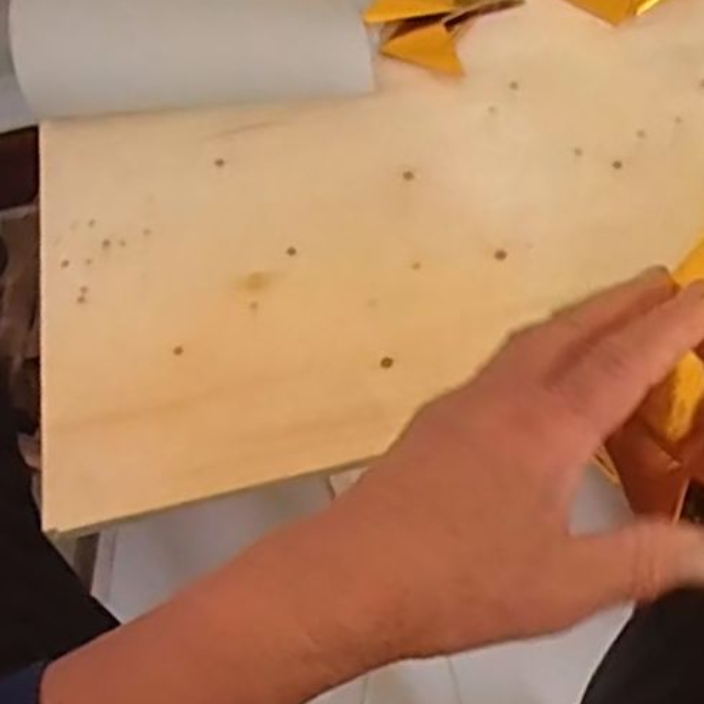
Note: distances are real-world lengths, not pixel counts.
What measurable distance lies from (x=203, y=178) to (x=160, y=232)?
0.166 feet

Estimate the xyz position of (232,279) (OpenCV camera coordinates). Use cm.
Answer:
(-7.8, -4.8, 58.5)

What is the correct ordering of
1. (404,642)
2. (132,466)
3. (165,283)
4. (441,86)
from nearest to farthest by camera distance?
1. (404,642)
2. (132,466)
3. (165,283)
4. (441,86)

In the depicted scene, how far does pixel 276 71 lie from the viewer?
669mm

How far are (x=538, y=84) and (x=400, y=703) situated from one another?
1.845 ft

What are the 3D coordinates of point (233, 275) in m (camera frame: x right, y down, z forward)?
(-0.078, -0.051, 0.587)

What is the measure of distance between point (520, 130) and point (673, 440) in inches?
14.28

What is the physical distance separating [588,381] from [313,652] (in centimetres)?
11.4

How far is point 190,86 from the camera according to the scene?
67.0 cm

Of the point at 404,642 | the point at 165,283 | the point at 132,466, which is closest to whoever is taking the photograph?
the point at 404,642

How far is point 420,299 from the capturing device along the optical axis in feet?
1.84

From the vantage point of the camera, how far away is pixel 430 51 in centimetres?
67.2

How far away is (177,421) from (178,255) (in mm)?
130

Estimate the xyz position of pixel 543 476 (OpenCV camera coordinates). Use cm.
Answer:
(5.5, 3.6, 25.8)

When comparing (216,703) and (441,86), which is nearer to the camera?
(216,703)

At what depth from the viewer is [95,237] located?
62.5 cm

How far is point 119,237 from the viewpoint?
0.62 metres

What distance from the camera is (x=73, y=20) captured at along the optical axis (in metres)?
0.66

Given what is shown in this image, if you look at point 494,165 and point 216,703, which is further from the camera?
point 494,165

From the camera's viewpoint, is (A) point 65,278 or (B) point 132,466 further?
(A) point 65,278

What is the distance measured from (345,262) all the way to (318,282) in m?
0.02

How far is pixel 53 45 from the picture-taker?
2.161 ft

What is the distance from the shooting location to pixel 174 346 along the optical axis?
0.57 meters
